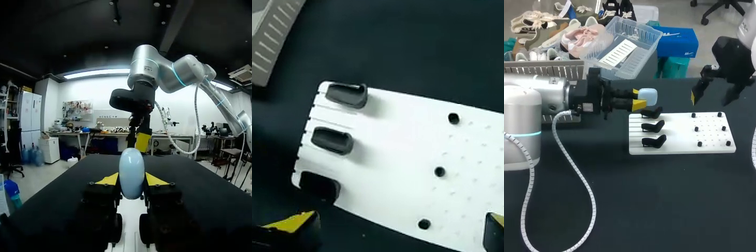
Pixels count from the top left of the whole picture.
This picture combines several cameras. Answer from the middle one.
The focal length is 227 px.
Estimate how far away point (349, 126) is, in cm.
28.7
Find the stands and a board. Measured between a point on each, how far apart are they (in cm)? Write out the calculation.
Stands: at (331, 140), depth ≈ 25.4 cm
Board: at (378, 137), depth ≈ 27.2 cm
Difference in the image plane ≈ 5.3 cm
Depth difference = 27.2 − 25.4 = 1.8 cm
Distance = √(difference in the image plane² + depth difference²) = √(5.3² + 1.8²) = 5.6 cm
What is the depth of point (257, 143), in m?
0.346
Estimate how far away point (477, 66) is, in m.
0.263
